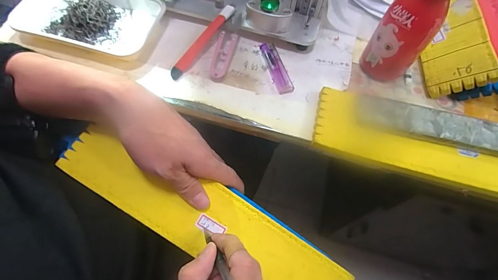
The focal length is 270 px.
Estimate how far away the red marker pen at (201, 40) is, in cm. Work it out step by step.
Edge pixels: (233, 6), (172, 78)
Physical size parallel to the image plane ≈ 12.0 cm
Apparent size = sqrt((233 - 172)^2 + (78 - 6)^2) = 94 px
Depth = focal length * physical size / apparent size = 270 * 12.0 / 94 = 34.5 cm
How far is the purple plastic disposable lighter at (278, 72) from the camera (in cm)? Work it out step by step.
Edge pixels: (264, 43), (287, 93)
Physical size parallel to the image plane ≈ 6.9 cm
Apparent size = sqrt((287 - 264)^2 + (93 - 43)^2) = 55 px
Depth = focal length * physical size / apparent size = 270 * 6.9 / 55 = 33.9 cm
